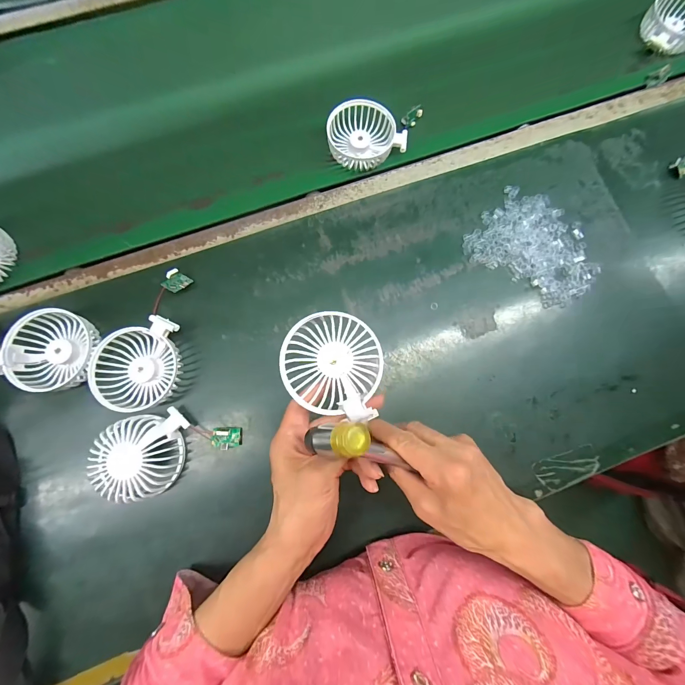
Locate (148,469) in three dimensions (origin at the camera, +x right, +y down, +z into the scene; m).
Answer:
(-0.198, 0.130, 0.319)

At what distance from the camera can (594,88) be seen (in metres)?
0.509

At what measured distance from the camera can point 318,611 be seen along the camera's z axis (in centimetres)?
24.8

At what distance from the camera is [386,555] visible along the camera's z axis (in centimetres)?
28.9

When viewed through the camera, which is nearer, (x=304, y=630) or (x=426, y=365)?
(x=304, y=630)

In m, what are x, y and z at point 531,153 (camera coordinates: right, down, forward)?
(0.261, -0.262, 0.433)

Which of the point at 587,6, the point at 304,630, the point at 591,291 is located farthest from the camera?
the point at 587,6

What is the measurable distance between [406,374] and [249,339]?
192 mm

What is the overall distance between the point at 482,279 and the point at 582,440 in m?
0.220

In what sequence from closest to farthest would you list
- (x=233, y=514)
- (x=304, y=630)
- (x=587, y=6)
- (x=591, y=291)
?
(x=304, y=630), (x=233, y=514), (x=591, y=291), (x=587, y=6)

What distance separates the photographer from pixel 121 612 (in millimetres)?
318

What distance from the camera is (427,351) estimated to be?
14.86 inches

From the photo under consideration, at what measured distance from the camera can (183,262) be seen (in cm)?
39.0

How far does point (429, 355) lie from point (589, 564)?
226mm

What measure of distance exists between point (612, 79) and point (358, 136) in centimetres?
43.5

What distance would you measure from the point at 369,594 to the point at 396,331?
25.7 centimetres

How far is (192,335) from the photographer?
370 millimetres

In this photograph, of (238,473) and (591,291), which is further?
(591,291)

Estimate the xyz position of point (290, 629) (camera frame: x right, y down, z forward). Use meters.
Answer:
(-0.041, 0.224, 0.245)

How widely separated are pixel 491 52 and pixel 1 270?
885 millimetres

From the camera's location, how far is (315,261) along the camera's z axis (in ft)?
1.292

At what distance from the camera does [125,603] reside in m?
0.320

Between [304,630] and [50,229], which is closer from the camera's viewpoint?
[304,630]
